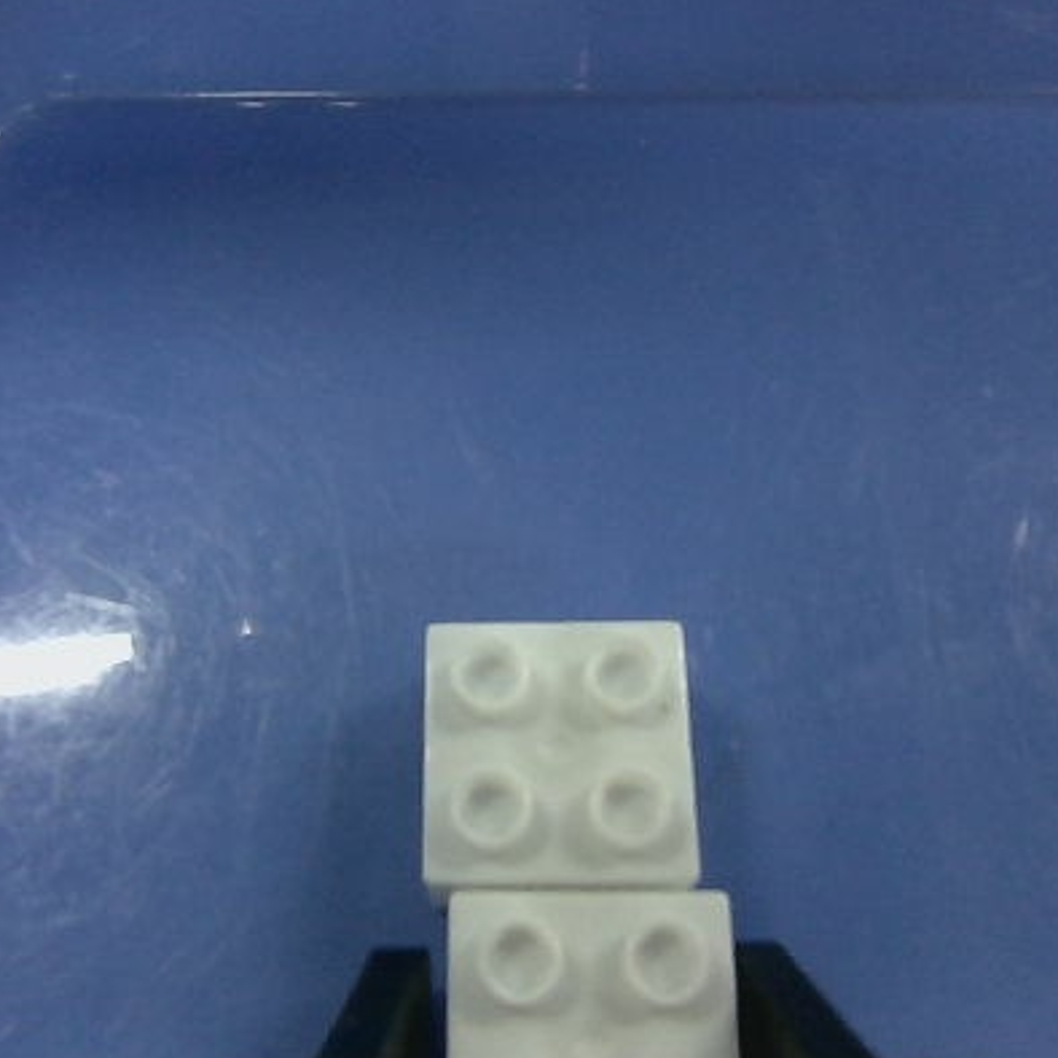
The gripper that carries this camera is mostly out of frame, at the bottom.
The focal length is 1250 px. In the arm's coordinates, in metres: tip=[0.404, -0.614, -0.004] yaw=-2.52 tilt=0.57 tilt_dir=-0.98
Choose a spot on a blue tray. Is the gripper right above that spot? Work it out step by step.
Blue tray: pixel (183, 315)
Spot straight below the gripper: (570, 1018)
Offset right in the image ~ -0.056 m
Offset up in the image ~ 0.105 m
Image right, in the arm's axes = (cos(yaw), sin(yaw)) = (cos(-2.52), sin(-2.52)) = (-0.813, -0.582)
Image up, in the arm's axes = (-sin(yaw), cos(yaw)) = (0.582, -0.813)
Move = offset right * image right + offset up * image up = -0.056 * (-0.813, -0.582) + 0.105 * (0.582, -0.813) = (0.107, -0.053) m
Goal = tip + move = (0.404, -0.614) + (0.107, -0.053) = (0.511, -0.667) m
Distance to move = sqrt(0.107**2 + (-0.053)**2) = 0.119 m
Lined up (within 0.02 m)? 0.119 >= 0.02, so no
